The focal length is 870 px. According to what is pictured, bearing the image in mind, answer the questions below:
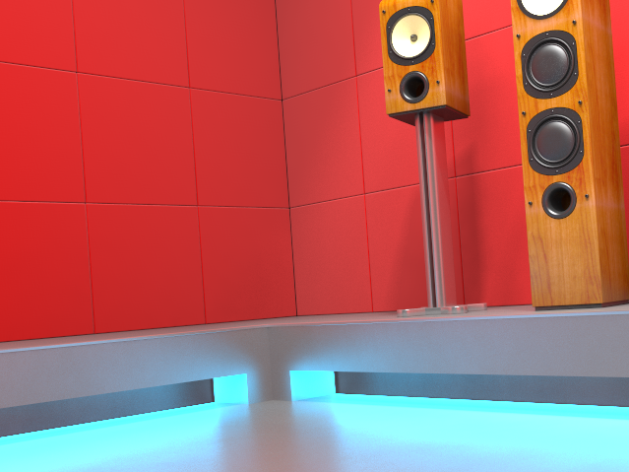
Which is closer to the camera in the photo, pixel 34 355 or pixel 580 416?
pixel 580 416

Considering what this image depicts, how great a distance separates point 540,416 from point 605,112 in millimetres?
877

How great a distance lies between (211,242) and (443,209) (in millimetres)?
1304

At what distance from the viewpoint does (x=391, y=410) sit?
7.93ft

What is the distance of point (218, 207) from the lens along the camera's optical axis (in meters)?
3.81

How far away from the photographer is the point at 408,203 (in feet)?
11.5

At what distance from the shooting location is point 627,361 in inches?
75.6

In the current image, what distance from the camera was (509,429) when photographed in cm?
194

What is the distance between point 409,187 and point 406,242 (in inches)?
8.7

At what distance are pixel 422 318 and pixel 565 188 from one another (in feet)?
1.72

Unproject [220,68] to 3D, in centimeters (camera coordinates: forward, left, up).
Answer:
(389, 41, 73)

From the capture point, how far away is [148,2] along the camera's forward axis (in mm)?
3690

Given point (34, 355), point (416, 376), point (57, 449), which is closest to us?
point (57, 449)

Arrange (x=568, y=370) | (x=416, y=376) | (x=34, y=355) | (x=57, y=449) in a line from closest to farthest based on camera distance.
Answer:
(x=568, y=370) → (x=57, y=449) → (x=34, y=355) → (x=416, y=376)

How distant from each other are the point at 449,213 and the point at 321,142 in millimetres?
1190

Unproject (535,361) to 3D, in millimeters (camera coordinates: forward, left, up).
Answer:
(2108, -546, -308)

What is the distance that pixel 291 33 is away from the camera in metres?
4.05

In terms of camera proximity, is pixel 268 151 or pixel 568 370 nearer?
pixel 568 370

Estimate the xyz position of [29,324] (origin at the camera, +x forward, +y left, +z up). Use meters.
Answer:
(3.22, 1.03, -0.32)

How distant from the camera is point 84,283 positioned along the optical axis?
3.38m

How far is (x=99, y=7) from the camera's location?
11.6 feet

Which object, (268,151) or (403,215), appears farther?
(268,151)

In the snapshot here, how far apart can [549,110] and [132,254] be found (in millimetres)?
1833
